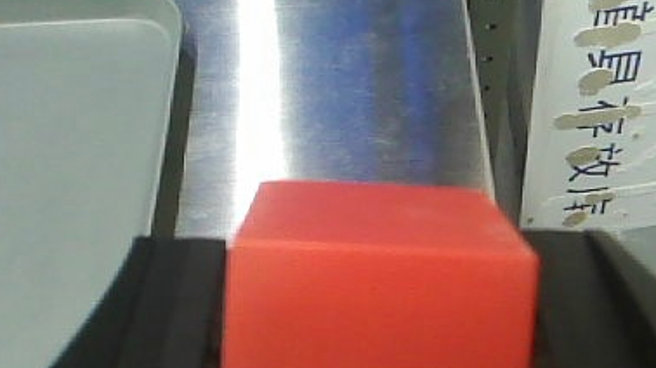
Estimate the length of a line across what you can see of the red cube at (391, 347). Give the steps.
Real size ≈ 3.1 cm
Opposite edges: (222, 339), (532, 354)
Apparent size = √((532 - 222)² + (354 - 339)²) = 310 px
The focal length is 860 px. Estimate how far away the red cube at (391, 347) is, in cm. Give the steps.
Depth = focal length × real size / apparent size = 860 × 3.1 / 310 = 8.6 cm
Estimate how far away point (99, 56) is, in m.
0.407
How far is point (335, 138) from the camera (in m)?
0.374
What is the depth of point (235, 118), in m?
0.383
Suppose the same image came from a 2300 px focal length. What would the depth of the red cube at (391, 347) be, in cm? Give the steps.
Depth = focal length × real size / apparent size = 2300 × 3.1 / 310 = 23.0 cm
